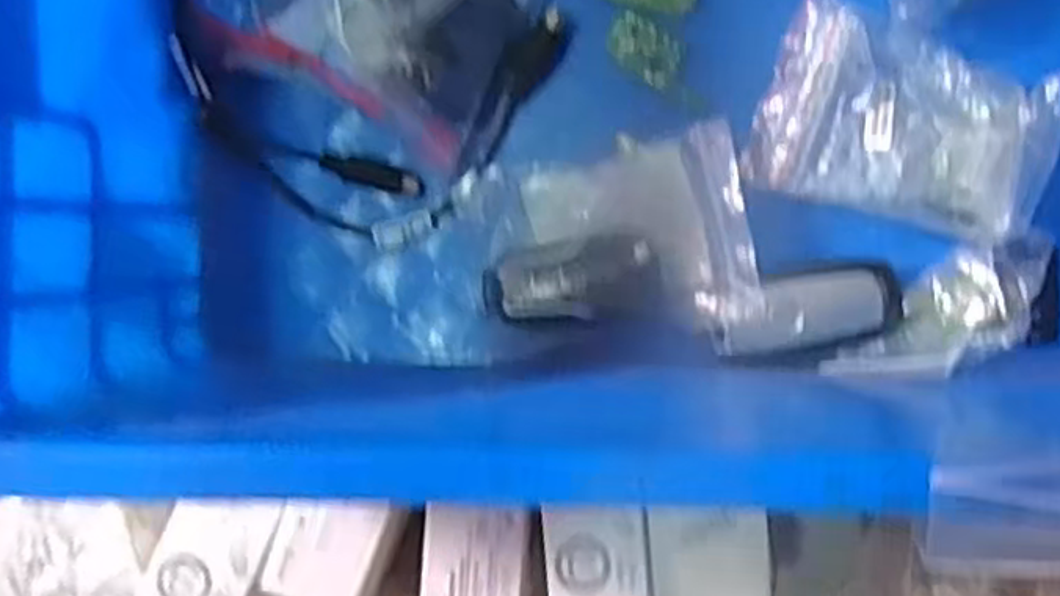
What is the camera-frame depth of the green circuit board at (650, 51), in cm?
42.1
